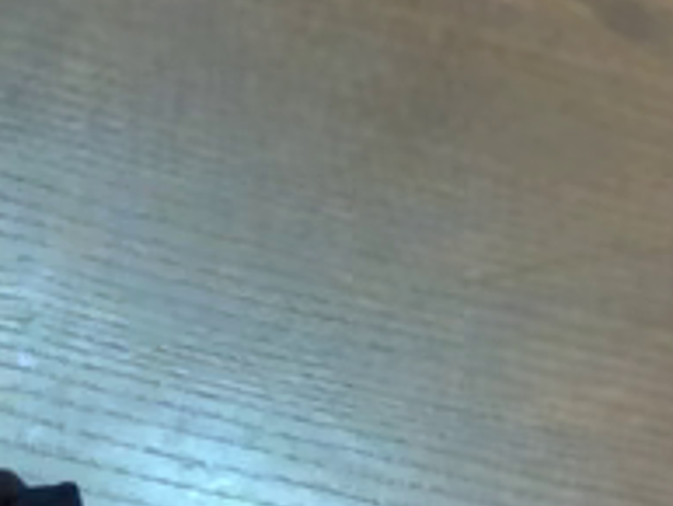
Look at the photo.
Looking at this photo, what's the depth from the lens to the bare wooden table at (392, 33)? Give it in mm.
290 millimetres
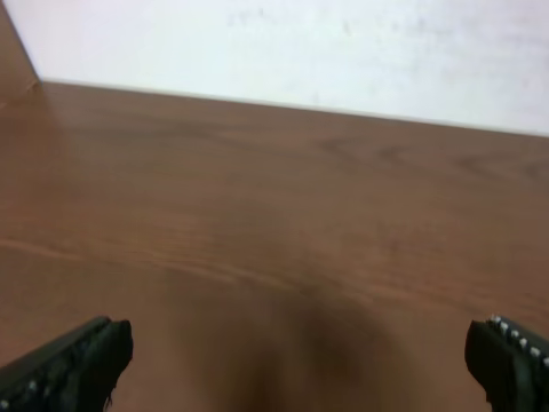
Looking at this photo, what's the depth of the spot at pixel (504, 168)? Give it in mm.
502 millimetres
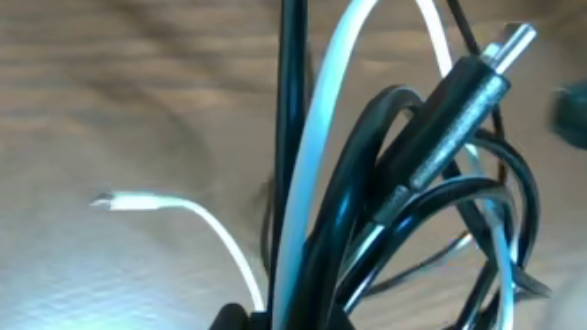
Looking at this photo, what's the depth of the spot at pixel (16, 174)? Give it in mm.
286 millimetres
